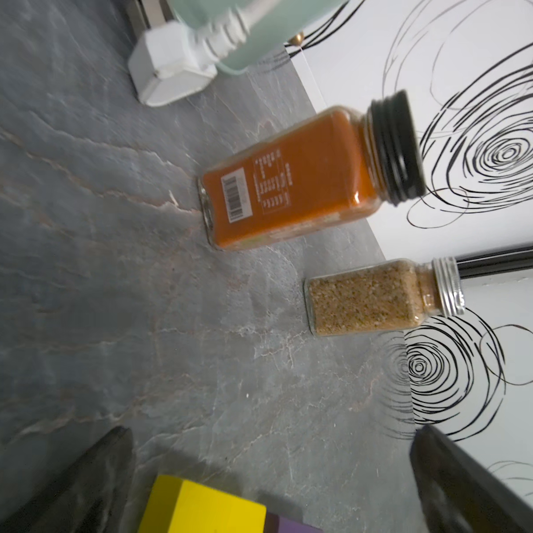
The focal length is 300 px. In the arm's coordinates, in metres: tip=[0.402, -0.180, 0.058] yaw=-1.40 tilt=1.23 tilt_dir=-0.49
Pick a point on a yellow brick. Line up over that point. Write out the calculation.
Yellow brick: pixel (186, 507)
Going straight down, the gripper lands at: (161, 429)
Gap right in the image ≈ 0.002 m
Gap up in the image ≈ -0.023 m
Image right, in the arm's axes = (cos(yaw), sin(yaw)) = (cos(-1.40), sin(-1.40)) = (0.170, -0.985)
Image up, in the arm's axes = (-sin(yaw), cos(yaw)) = (0.985, 0.170)
Move = gap right × image right + gap up × image up = 0.002 × (0.170, -0.985) + (-0.023) × (0.985, 0.170) = (-0.022, -0.006) m
Goal = tip + move = (0.402, -0.180) + (-0.022, -0.006) = (0.380, -0.186) m
Length of the move = √((-0.022)² + (-0.006)²) = 0.023 m
Lined up to begin with (within 0.02 m)? 0.023 ≥ 0.02, so no
